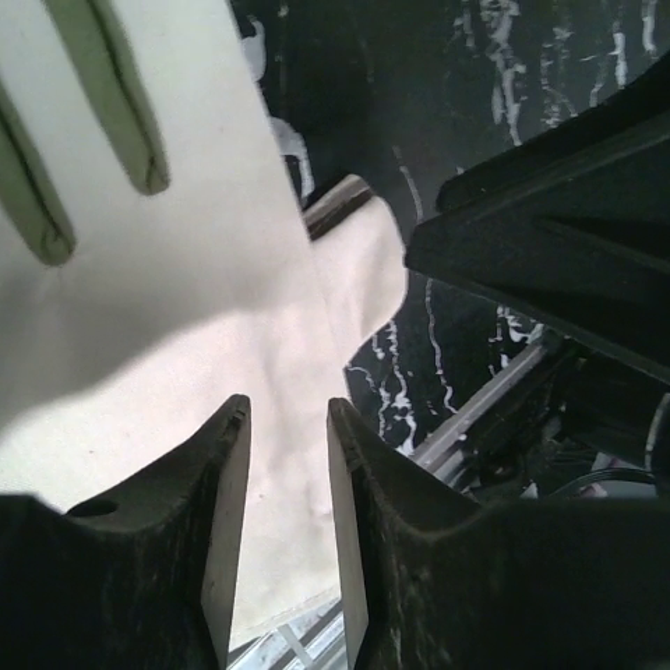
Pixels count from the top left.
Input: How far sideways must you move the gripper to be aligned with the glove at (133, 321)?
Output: Something like 0.047 m left.
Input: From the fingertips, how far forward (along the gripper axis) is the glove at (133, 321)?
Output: Close to 0.029 m.
